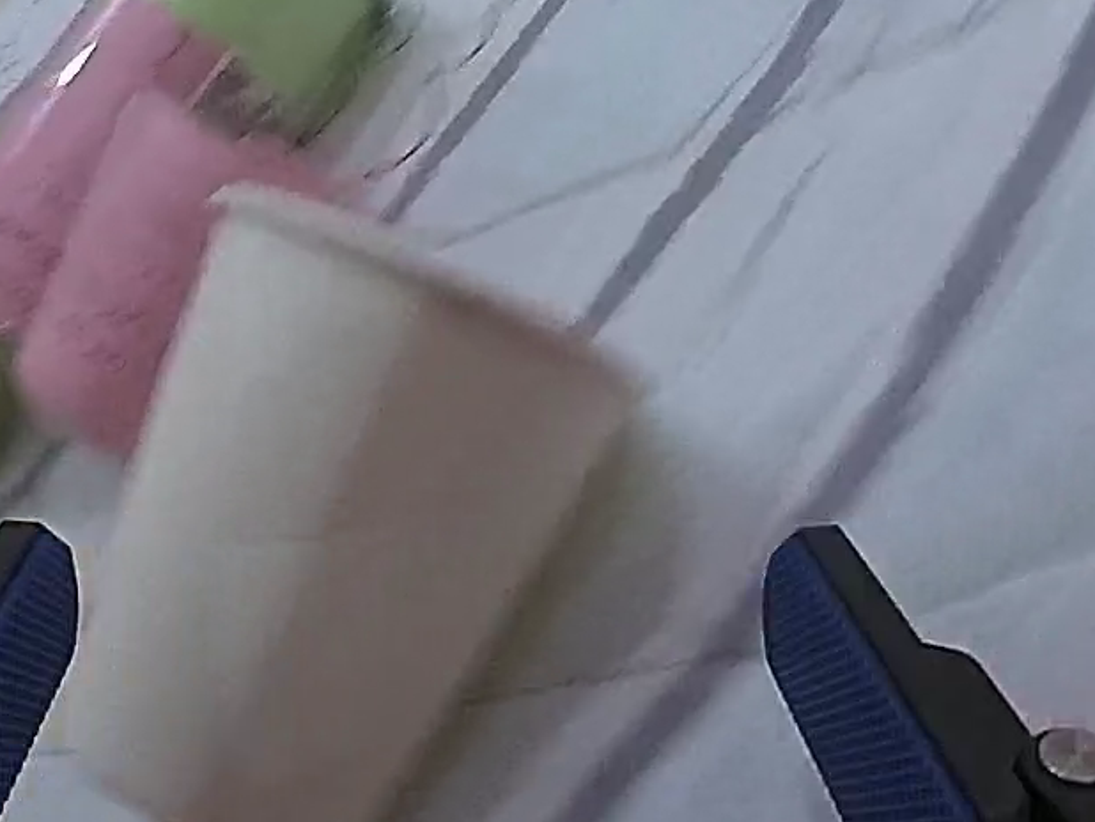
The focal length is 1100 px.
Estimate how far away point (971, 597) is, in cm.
12.9
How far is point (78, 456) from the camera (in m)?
0.28
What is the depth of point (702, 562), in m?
0.16
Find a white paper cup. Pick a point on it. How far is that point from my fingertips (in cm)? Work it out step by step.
Where the fingertips would meet: pixel (423, 560), depth ≈ 12.9 cm
White paper cup: pixel (369, 447), depth ≈ 13.8 cm
Ahead = object depth - fingertip depth = 13.8 - 12.9 = 0.9 cm
Right of the fingertips ≈ -0.7 cm
Down from the fingertips ≈ -1.2 cm
Total distance = sqrt(ahead^2 + right^2 + down^2) = sqrt(0.9^2 + (-0.7)^2 + (-1.2)^2) = 1.7 cm
